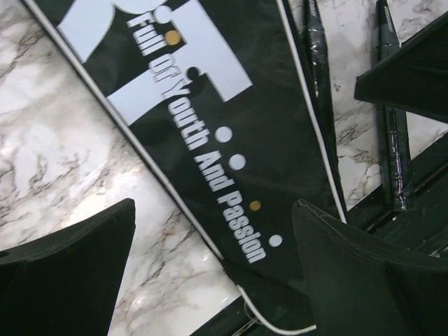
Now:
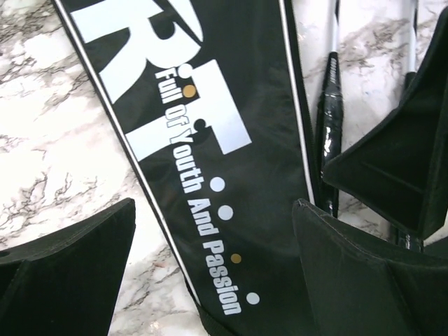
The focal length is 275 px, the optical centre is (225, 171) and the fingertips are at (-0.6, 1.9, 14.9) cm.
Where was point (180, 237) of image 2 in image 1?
[192, 197]
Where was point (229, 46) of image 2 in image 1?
out of view
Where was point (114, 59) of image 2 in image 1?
[72, 8]
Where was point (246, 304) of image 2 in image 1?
[269, 247]
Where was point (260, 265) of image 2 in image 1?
[279, 207]
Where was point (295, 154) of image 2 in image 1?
[296, 91]
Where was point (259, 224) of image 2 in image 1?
[273, 167]
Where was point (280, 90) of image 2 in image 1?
[272, 25]
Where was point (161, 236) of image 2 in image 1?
[167, 202]
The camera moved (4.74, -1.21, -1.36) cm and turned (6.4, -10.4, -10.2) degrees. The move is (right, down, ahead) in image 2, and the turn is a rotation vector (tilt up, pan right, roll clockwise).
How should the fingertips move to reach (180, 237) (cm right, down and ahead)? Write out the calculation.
Match in image 1: (192, 197)
Lens distortion: small
Corrected for the turn = (192, 197) rotated by (-6.4, 10.4, 10.2) degrees = (235, 226)
Disparity in x = 235 - 180 = 55 px
Pixels from centre = 235 - 225 = 10 px
Depth = (focal length * move right - pixels from centre * move ahead) / disparity = (275 * 4.74 - 10 * (-1.36)) / 55 = (1303.5 - (-13.6)) / 55 = 1317.1 / 55 = 23.9 cm
Right of the camera = (x - centre x) * depth / focal length = (180 - 225) * 23.9 / 275 = -3.9 cm
Down from the camera = (y - centre y) * depth / focal length = (237 - 171) * 23.9 / 275 = 5.7 cm
Offset = (right, down, depth) - fingertips = (-3.9, 5.7, 23.9) - (-0.6, 1.9, 14.9) = (-3.3, 3.8, 9.0) cm
Between the fingers? no
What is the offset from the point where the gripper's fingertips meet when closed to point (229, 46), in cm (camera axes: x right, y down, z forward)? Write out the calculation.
Match in image 1: out of view, so can't triangulate
Depth: about 23.5 cm
Right of the camera = (x - centre x) * depth / focal length = (229 - 225) * 23.5 / 275 = 0.3 cm
Down from the camera = (y - centre y) * depth / focal length = (46 - 171) * 23.5 / 275 = -10.7 cm
Offset = (right, down, depth) - fingertips = (0.3, -10.7, 23.5) - (-0.6, 1.9, 14.9) = (0.9, -12.6, 8.6) cm
Between the fingers? no
